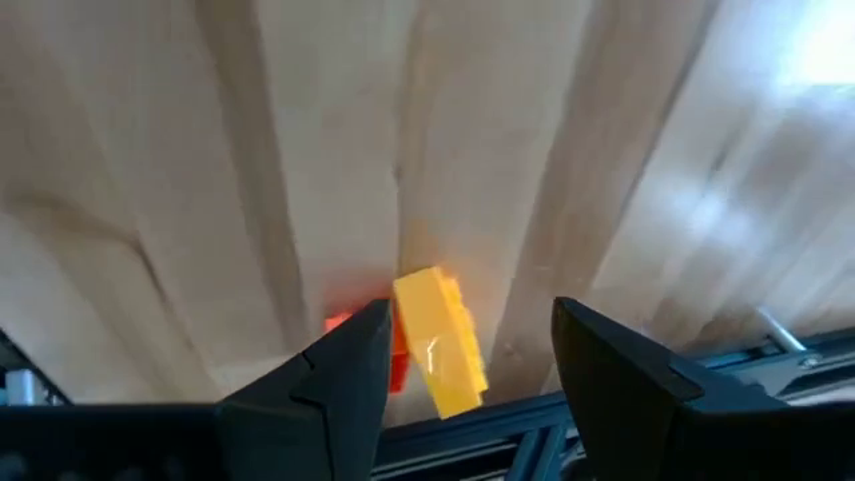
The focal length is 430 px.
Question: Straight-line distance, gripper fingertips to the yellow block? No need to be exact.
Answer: About 2 inches.

